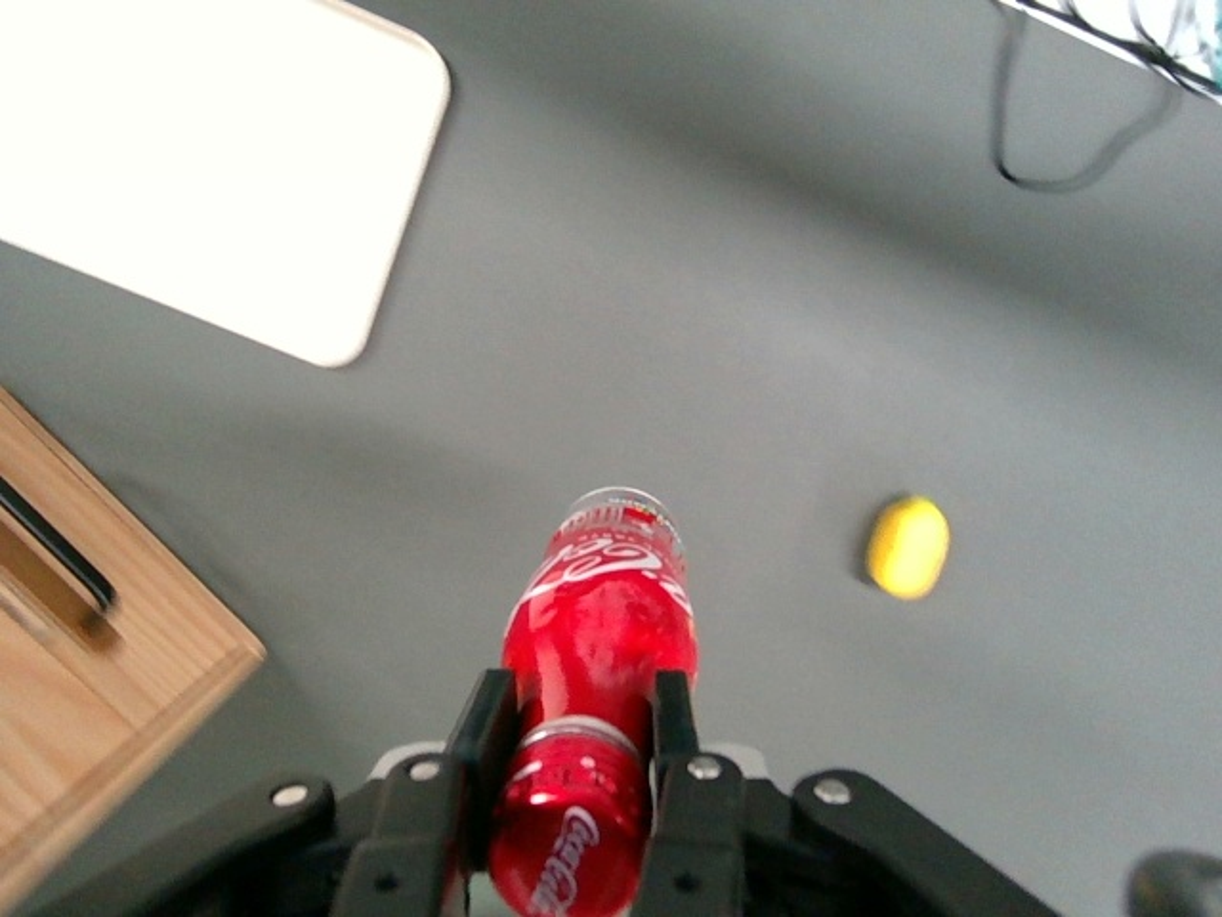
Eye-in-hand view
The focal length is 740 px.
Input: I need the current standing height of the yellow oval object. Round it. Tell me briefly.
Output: As it sits, the yellow oval object is 0.05m tall.
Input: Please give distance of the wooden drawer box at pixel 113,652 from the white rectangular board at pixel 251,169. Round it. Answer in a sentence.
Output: The wooden drawer box at pixel 113,652 and the white rectangular board at pixel 251,169 are 0.38m apart.
